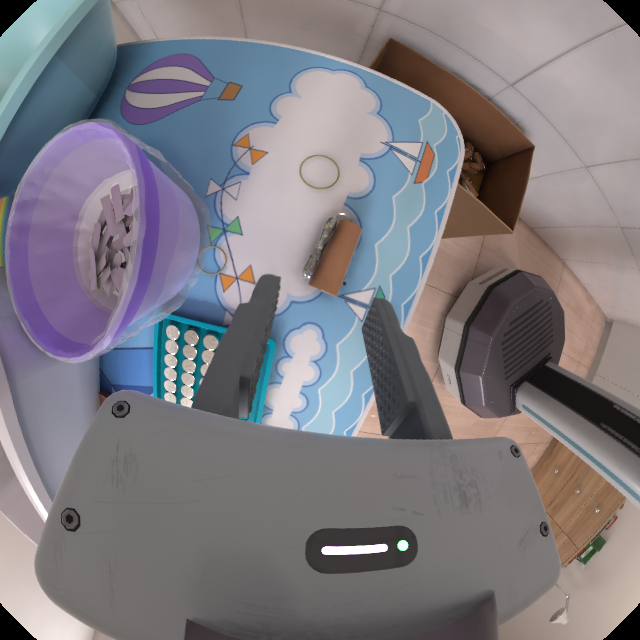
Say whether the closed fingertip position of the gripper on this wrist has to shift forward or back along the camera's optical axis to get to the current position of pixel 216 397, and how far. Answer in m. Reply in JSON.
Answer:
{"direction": "back", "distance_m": 0.085}

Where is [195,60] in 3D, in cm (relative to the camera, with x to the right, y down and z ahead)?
(-10.9, -22.8, 12.3)

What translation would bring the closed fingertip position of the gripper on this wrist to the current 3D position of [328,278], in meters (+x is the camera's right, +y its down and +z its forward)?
(0.003, -0.012, 0.016)

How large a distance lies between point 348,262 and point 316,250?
2.2cm

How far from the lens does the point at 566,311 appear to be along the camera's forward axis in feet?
3.040

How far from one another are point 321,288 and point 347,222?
1.83 inches

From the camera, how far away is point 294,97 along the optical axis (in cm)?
14.5

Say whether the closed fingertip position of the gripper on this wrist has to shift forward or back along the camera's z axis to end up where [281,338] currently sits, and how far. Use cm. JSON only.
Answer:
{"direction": "forward", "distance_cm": 4.3}

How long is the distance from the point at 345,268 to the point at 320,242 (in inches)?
0.94

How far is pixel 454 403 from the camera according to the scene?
0.947m

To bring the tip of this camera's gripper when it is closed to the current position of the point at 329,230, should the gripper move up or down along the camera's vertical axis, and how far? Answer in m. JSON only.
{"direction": "up", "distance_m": 0.045}

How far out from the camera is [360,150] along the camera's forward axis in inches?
6.34

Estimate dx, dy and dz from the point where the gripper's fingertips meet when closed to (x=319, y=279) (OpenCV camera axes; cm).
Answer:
(-0.2, -1.2, 1.7)

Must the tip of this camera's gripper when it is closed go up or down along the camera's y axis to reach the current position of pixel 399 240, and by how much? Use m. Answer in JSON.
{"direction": "up", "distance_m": 0.045}

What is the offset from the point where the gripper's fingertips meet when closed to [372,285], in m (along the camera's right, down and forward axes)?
(0.037, -0.011, 0.040)

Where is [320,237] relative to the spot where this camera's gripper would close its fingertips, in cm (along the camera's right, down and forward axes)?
(-0.2, -4.1, 2.0)

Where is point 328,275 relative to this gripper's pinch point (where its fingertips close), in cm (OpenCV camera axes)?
(0.3, -1.4, 1.6)

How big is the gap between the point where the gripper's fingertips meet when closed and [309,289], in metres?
0.038

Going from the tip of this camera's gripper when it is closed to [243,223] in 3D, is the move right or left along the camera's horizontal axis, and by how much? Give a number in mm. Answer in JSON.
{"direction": "left", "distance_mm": 56}

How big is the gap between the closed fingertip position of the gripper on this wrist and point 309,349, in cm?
6.0
